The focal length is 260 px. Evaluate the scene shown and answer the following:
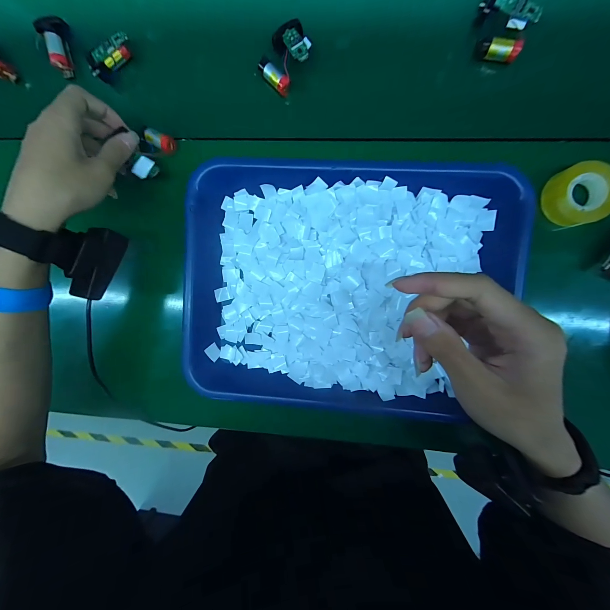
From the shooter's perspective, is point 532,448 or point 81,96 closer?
point 532,448

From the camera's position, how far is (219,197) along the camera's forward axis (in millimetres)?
286

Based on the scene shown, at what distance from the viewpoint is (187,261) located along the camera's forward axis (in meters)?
0.27

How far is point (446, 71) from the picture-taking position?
271 mm

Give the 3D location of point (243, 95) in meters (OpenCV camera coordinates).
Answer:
(-0.077, -0.261, 0.321)

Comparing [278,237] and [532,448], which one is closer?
[532,448]

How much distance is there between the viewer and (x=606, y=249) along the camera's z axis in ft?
0.84

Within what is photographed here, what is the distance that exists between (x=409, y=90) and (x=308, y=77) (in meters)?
0.12

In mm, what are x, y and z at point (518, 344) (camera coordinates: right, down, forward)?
(115, 22, 139)

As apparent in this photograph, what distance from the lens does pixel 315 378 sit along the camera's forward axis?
0.926ft

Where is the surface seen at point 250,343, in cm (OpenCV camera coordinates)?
(-6.4, 4.6, 30.3)

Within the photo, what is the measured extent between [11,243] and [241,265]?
18.0cm

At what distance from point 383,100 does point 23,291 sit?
0.41 meters

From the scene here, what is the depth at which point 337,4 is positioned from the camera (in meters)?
0.27

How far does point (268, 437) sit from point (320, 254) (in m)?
0.26

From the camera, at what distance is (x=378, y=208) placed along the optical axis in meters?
0.26

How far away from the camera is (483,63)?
0.853ft

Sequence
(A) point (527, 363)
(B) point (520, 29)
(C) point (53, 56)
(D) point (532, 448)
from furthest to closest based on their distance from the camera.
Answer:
1. (C) point (53, 56)
2. (B) point (520, 29)
3. (D) point (532, 448)
4. (A) point (527, 363)

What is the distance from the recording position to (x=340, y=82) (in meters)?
0.30

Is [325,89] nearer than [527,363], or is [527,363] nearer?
[527,363]

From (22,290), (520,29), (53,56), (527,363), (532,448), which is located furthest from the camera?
(53,56)

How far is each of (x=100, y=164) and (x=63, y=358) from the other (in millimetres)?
253

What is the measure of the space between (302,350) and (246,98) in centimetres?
31.9
